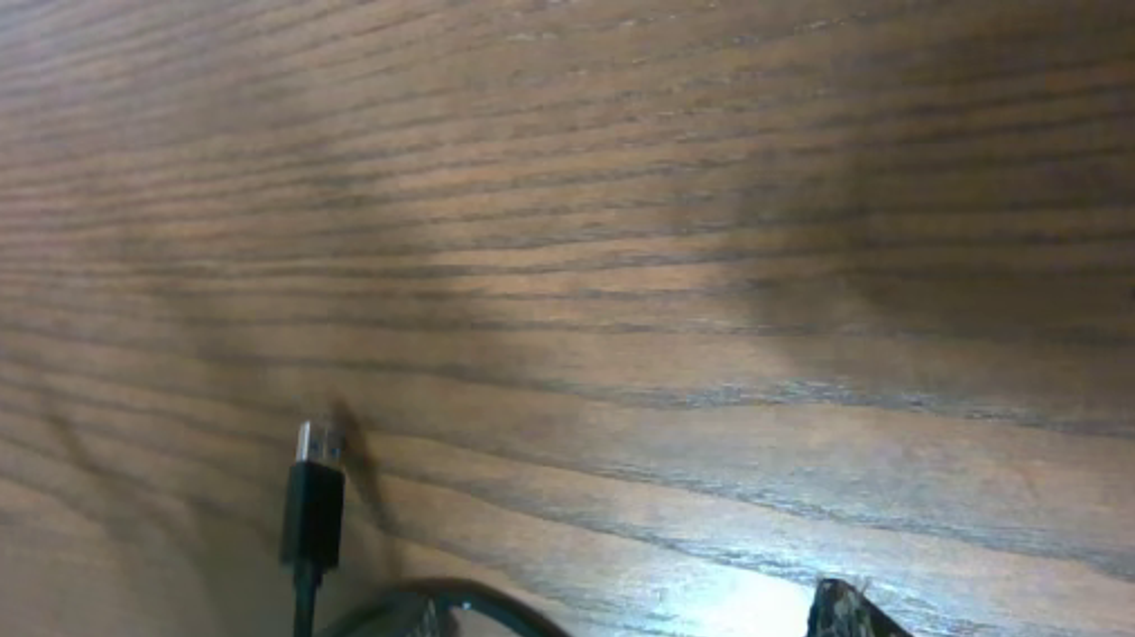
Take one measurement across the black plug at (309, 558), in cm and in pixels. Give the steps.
Physical size ≈ 1.5 cm
Endpoints: (280, 556), (338, 561)
Size in pixels = √((338 − 280)² + (561 − 556)²) = 58 px
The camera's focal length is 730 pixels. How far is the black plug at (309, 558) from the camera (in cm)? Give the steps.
Depth = focal length × physical size ÷ size in pixels = 730 × 1.5 ÷ 58 = 18.9 cm
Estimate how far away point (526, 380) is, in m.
0.18
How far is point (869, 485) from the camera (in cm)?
14.9
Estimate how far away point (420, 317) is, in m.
0.19
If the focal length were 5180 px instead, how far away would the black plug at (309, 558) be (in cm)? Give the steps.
Depth = focal length × physical size ÷ size in pixels = 5180 × 1.5 ÷ 58 = 134.0 cm
